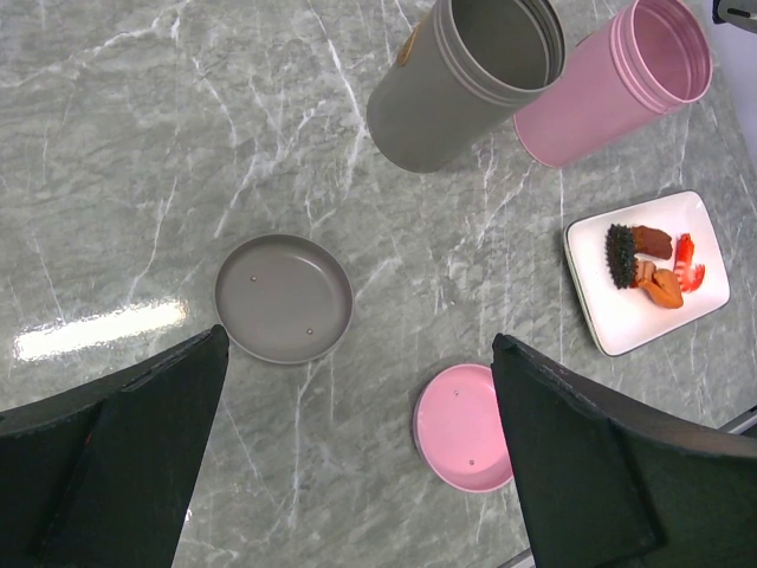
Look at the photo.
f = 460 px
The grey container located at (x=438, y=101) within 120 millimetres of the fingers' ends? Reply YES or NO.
NO
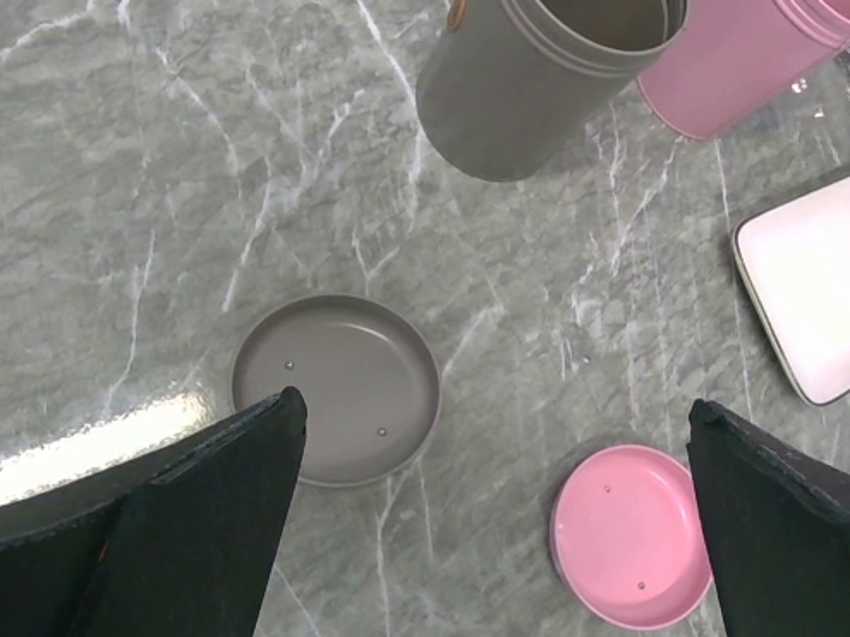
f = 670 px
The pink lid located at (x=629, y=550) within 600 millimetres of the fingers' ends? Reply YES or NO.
YES
